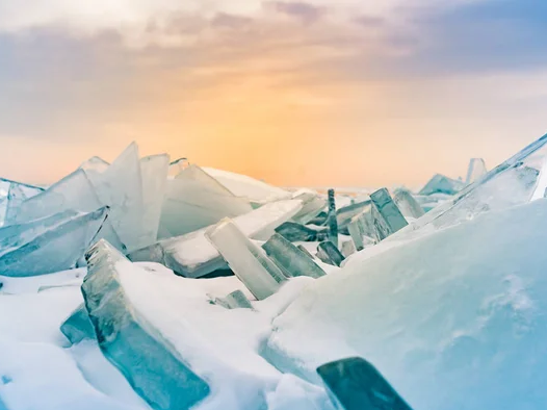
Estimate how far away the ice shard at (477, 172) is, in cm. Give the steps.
Opposite edges: (472, 157), (472, 182)
Physical size ≈ 20.8 cm
Size in pixels = 182 - 157 = 25 px
Focal length ≈ 570 px
Depth = focal length * physical size / size in pixels = 570 * 20.8 / 25 = 474.2 cm
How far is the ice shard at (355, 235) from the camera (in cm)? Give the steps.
Opposite edges: (351, 220), (361, 249)
Physical size ≈ 14.5 cm
Size in pixels = sqrt((361 - 351)^2 + (249 - 220)^2) = 31 px
Depth = focal length * physical size / size in pixels = 570 * 14.5 / 31 = 266.6 cm
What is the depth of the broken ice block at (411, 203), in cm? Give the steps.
Opposite edges: (396, 189), (417, 218)
Physical size ≈ 19.7 cm
Size in pixels = sqrt((417 - 396)^2 + (218 - 189)^2) = 36 px
Depth = focal length * physical size / size in pixels = 570 * 19.7 / 36 = 311.9 cm
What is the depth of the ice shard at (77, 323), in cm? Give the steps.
Opposite edges: (81, 303), (95, 339)
Physical size ≈ 8.8 cm
Size in pixels = sqrt((95 - 81)^2 + (339 - 303)^2) = 39 px
Depth = focal length * physical size / size in pixels = 570 * 8.8 / 39 = 128.6 cm
